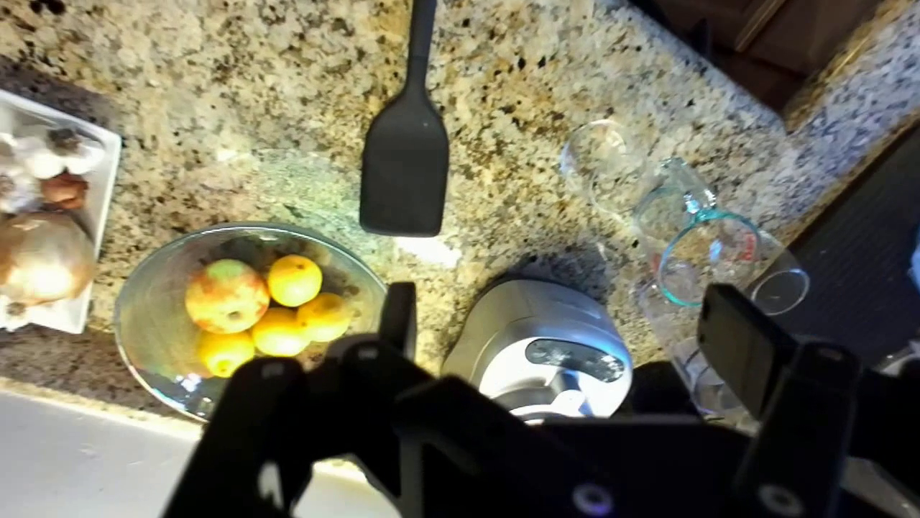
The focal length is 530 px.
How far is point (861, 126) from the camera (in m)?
0.640
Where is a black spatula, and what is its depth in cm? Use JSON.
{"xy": [405, 166], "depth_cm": 57.9}
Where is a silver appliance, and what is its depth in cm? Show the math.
Position in the image: (532, 309)
Opposite edges: (468, 312), (627, 393)
Span in the image = sqrt((627 - 468)^2 + (393 - 312)^2) = 178 px
Actual span: about 21.7 cm
Depth = focal length * actual span / span in the image = 530 * 21.7 / 178 = 64.6 cm
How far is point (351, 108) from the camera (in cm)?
54.8
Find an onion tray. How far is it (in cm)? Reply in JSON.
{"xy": [104, 172], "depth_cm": 51.3}
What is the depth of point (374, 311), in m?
0.654
